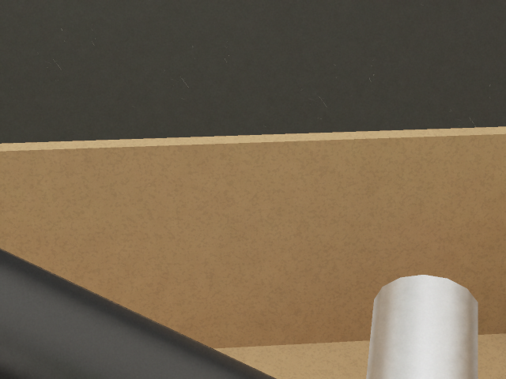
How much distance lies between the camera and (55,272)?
26.3 centimetres

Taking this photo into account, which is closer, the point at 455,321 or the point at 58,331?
the point at 58,331

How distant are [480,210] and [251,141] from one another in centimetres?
7.1

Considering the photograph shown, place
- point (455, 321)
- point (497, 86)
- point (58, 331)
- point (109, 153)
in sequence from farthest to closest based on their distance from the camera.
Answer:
point (497, 86), point (109, 153), point (455, 321), point (58, 331)

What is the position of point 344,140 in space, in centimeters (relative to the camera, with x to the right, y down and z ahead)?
(2.5, -1.4, 24.9)

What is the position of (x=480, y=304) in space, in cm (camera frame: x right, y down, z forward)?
(7.1, 3.6, 28.3)

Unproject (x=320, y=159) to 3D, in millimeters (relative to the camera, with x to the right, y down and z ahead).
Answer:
(19, -8, 251)

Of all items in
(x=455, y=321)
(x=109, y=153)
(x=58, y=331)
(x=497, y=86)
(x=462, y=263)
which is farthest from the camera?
(x=497, y=86)

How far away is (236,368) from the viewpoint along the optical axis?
0.181m

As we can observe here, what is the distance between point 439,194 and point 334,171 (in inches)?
1.27

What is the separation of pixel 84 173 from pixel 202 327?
2.50 inches

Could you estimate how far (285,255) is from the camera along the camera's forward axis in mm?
267

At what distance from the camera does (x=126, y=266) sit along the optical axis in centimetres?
26.4

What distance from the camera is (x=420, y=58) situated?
619 millimetres

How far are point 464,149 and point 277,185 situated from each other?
53 millimetres

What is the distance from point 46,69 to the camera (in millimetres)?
718

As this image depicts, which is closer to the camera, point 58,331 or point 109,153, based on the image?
point 58,331

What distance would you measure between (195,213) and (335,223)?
0.133ft

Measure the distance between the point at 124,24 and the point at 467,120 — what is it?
0.851 feet

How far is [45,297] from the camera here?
16.7cm

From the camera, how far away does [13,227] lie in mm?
254

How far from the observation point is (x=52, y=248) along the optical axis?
259mm
